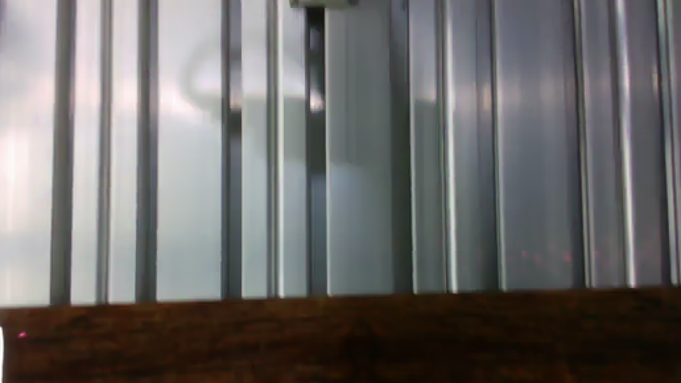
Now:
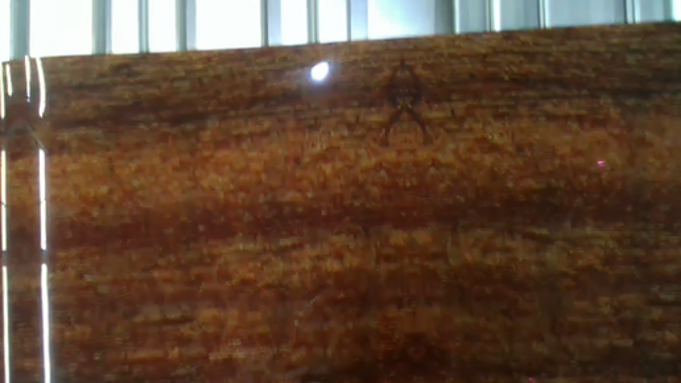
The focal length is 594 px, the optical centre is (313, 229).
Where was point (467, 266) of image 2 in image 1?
out of view
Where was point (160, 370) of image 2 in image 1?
out of view
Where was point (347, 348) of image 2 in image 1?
out of view
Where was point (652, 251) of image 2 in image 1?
out of view
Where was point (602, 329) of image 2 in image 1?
out of view
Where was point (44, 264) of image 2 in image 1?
out of view
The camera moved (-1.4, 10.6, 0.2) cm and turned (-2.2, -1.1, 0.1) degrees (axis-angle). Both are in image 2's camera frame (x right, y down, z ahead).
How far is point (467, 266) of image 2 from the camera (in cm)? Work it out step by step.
Match in image 1: out of view, so can't triangulate
Depth ≈ 26.3 cm
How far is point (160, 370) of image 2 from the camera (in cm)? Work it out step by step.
Match in image 1: out of view, so can't triangulate
Depth ≈ 26.8 cm
